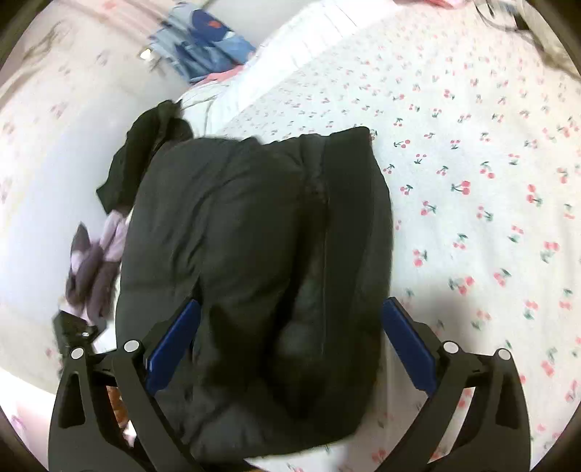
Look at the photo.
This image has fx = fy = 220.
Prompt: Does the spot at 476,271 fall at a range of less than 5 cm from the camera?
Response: no

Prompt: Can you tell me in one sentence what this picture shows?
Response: A robot gripper's two dark fingers reach toward a folded black piece of clothing lying on a white floral sheet, with more fabric items around it.

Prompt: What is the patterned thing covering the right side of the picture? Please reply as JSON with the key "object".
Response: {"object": "white sheet with small red flowers"}

